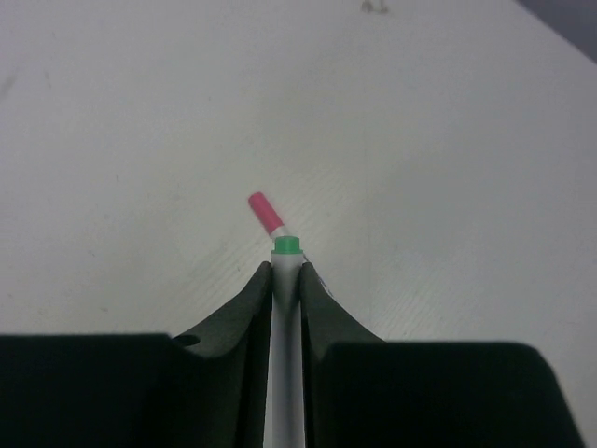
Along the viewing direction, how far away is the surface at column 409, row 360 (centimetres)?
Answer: 3.3 cm.
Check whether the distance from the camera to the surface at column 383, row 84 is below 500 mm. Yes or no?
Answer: Yes.
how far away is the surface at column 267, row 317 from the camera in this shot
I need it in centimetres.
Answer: 11.6 cm.
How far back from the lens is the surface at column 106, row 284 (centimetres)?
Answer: 24.4 cm.
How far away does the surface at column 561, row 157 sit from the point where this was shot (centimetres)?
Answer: 29.2 cm.
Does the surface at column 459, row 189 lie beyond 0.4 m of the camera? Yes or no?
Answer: No.
